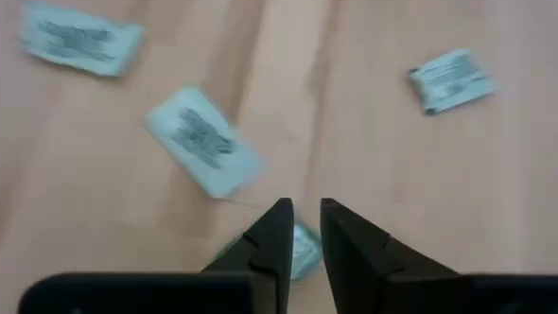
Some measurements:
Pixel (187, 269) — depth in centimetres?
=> 14.9 centimeters
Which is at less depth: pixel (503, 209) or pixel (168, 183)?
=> Pixel (168, 183)
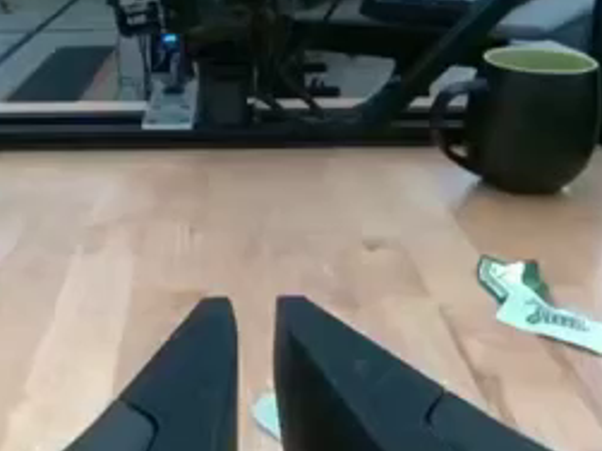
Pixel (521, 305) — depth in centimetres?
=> 48.9 centimeters
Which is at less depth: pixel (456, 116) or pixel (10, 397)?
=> Pixel (10, 397)
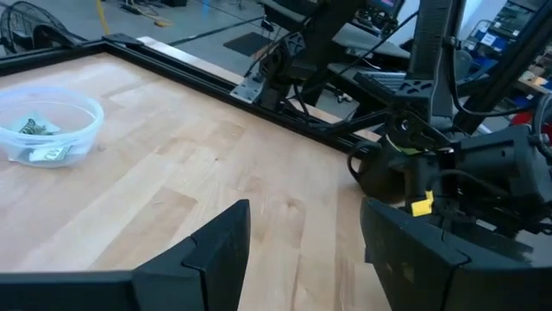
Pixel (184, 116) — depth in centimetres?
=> 48.4 centimeters
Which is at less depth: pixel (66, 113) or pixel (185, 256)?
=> Pixel (185, 256)
